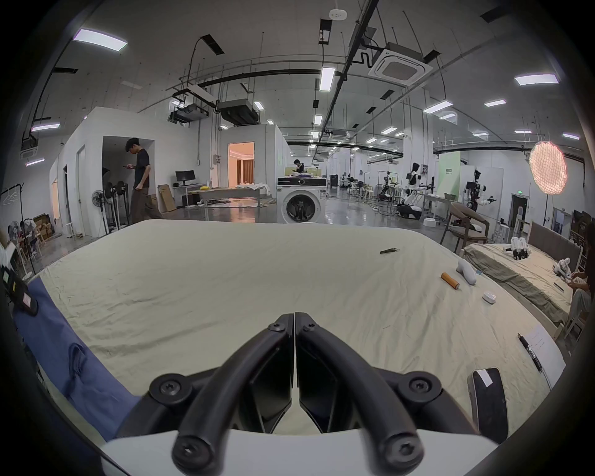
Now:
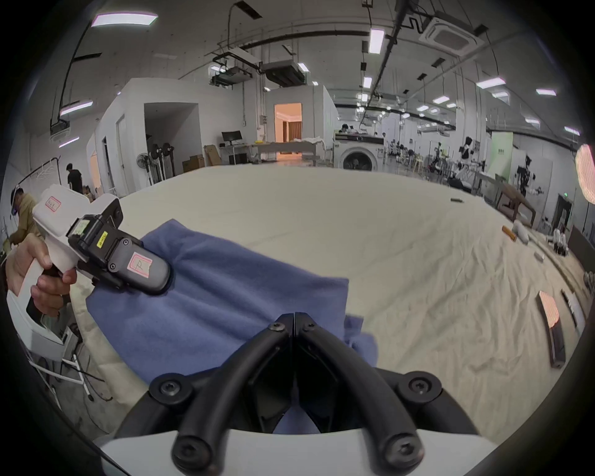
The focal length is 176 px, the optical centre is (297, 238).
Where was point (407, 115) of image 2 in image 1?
[357, 148]
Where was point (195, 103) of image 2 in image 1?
[151, 140]
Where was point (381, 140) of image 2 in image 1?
[324, 182]
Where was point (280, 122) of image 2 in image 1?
[235, 160]
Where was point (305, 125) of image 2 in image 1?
[257, 164]
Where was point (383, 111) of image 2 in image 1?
[334, 146]
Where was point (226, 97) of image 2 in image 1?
[182, 135]
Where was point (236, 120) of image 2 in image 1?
[190, 159]
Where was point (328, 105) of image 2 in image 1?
[280, 144]
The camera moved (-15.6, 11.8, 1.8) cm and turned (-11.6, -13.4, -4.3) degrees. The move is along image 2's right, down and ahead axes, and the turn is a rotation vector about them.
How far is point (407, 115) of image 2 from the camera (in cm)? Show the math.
Match in image 1: (357, 148)
Lens distortion: too large to triangulate
Estimated depth ≈ 535.4 cm
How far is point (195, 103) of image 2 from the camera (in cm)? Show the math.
Match in image 1: (151, 140)
Lens distortion: too large to triangulate
Estimated depth ≈ 375.9 cm
